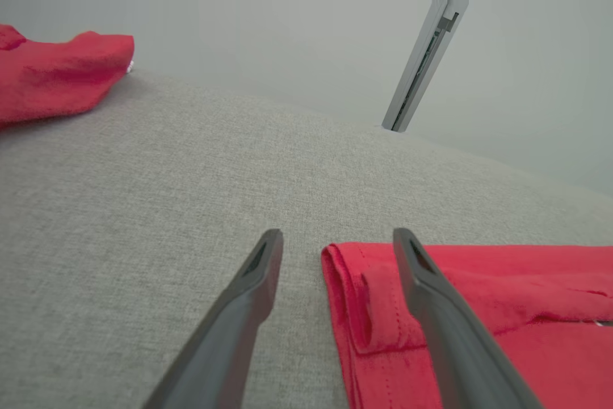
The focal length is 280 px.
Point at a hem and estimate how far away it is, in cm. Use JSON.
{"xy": [355, 295], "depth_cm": 12.7}
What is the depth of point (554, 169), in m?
0.813
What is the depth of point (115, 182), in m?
0.155
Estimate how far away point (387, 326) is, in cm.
11.7
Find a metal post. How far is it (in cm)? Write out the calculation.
Position in the image: (420, 63)
Opposite edges: (409, 56), (437, 69)
Span in the image = √((437 − 409)² + (69 − 56)²) = 31 px
True span ≈ 6.9 cm
Depth = focal length × true span ÷ span in the image = 280 × 6.9 ÷ 31 = 62.3 cm
